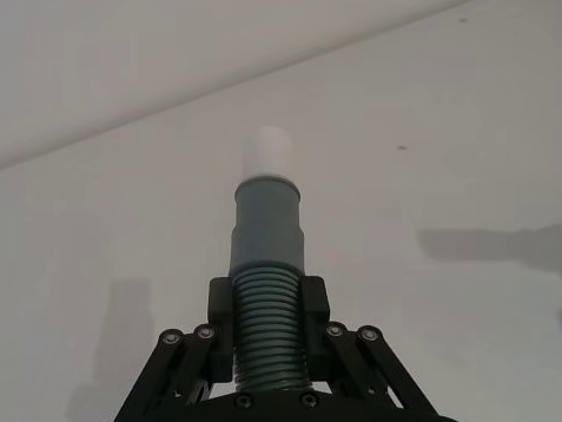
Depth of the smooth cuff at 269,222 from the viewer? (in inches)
6.7
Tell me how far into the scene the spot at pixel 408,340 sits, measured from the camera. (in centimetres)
29.7
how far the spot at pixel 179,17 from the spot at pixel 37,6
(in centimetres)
14.1
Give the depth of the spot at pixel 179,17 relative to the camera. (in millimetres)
482
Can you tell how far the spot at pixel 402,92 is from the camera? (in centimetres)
52.0
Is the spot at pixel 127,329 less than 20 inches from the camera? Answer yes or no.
Yes
